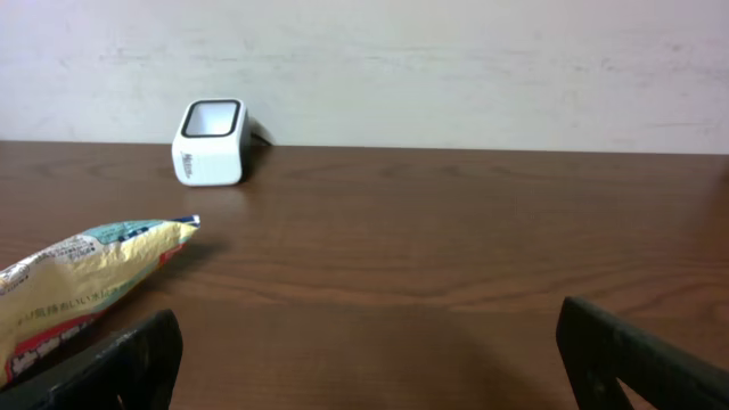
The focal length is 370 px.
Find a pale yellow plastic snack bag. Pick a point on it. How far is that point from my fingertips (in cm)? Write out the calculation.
Where the fingertips would meet: at (360, 339), depth ≈ 9.5 cm
Pale yellow plastic snack bag: at (66, 283), depth ≈ 25.0 cm
Forward = object depth − fingertip depth = 25.0 − 9.5 = 15.5 cm
Right of the fingertips ≈ -20.1 cm
Down from the fingertips ≈ 1.9 cm
Straight-line distance = √(forward² + right² + down²) = √(15.5² + (-20.1)² + 1.9²) = 25.5 cm
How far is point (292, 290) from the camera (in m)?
0.33
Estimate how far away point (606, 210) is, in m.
0.44
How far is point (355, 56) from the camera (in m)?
0.54
